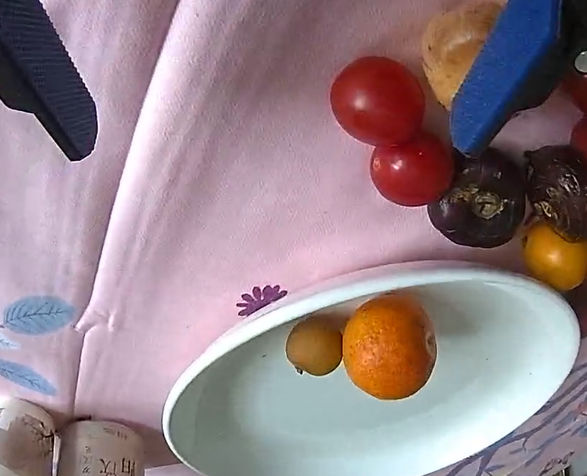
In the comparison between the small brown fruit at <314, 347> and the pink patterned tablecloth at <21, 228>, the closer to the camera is the pink patterned tablecloth.
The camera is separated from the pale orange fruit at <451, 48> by 119 millimetres.
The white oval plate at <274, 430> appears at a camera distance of 289 millimetres.
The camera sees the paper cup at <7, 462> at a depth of 203 millimetres.
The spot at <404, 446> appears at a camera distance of 324 millimetres.
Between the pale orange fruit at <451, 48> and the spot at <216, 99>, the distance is 77 millimetres.
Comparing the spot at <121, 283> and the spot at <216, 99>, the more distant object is the spot at <121, 283>.
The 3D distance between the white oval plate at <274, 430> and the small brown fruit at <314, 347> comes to 127 millimetres.
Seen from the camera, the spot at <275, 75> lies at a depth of 142 millimetres.
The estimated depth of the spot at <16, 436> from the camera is 221 millimetres.
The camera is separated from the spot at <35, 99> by 78 millimetres.
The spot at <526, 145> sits 172 millimetres from the camera.
